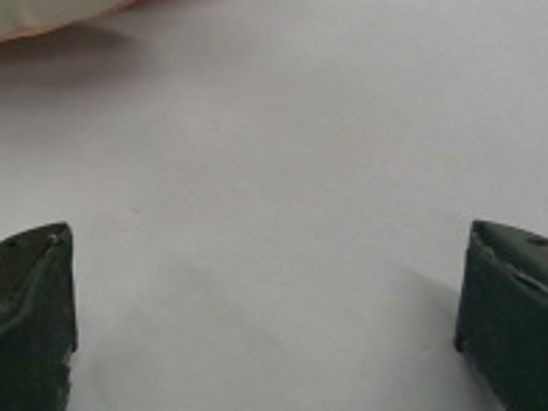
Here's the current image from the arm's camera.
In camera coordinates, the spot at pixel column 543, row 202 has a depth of 121 millimeters.
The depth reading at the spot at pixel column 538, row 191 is 125 millimeters.
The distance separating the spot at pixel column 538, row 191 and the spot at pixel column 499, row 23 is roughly 52 millimeters.
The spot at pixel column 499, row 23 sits 155 millimeters from the camera.
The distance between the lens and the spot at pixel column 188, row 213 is 128 millimeters.
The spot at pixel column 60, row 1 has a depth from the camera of 126 millimeters.
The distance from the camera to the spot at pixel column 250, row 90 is 145 millimeters.
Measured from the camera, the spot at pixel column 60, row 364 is 92 millimeters away.
